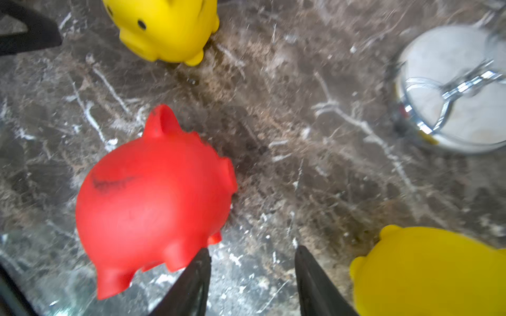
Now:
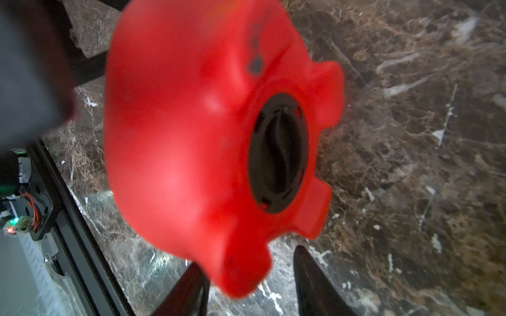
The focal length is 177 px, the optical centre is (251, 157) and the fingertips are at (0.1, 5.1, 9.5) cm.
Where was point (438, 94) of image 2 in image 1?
[295, 163]
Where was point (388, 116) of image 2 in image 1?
[274, 172]
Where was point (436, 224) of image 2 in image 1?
[294, 232]
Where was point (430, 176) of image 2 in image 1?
[292, 206]
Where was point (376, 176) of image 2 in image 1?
[267, 206]
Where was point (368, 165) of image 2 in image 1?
[264, 200]
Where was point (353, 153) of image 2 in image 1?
[256, 192]
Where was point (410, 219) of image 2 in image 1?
[283, 230]
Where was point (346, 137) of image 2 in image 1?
[252, 182]
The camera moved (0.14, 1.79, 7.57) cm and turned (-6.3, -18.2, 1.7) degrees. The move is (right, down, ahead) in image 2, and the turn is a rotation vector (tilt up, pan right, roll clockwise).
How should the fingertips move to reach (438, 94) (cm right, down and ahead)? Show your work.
Same point in image 1: (295, 163)
Lens distortion: small
Without the rotation = (295, 163) rotated by (6.3, 18.2, -1.7) degrees = (362, 140)
Shift in x = 362 - 438 = -76 px
Pixels from centre = 362 - 251 = 111 px
Depth = (focal length * move right - pixels from centre * move ahead) / shift = (177 * 0.14 - 111 * 7.57) / (-76) = (24.78 - 840.27) / (-76) = -815.49 / (-76) = 10.7 cm
Right of the camera: about 11.3 cm
Down from the camera: about -3.5 cm
From the fingertips = (right, down, depth) - fingertips = (11.3, -3.5, 10.7) - (0.1, 5.1, 9.5) = (11.2, -8.6, 1.2) cm
Would closing now pinch that exact spot? no
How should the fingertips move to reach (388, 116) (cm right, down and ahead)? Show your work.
Same point in image 1: (274, 172)
Lens distortion: small
Without the rotation = (274, 172) rotated by (6.3, 18.2, -1.7) degrees = (336, 151)
Shift in x = 336 - 388 = -52 px
Pixels from centre = 336 - 251 = 85 px
Depth = (focal length * move right - pixels from centre * move ahead) / shift = (177 * 0.14 - 85 * 7.57) / (-52) = (24.78 - 643.45) / (-52) = -618.67 / (-52) = 11.9 cm
Right of the camera: about 9.2 cm
Down from the camera: about -2.6 cm
From the fingertips = (right, down, depth) - fingertips = (9.2, -2.6, 11.9) - (0.1, 5.1, 9.5) = (9.1, -7.7, 2.4) cm
Would closing now pinch that exact spot? no
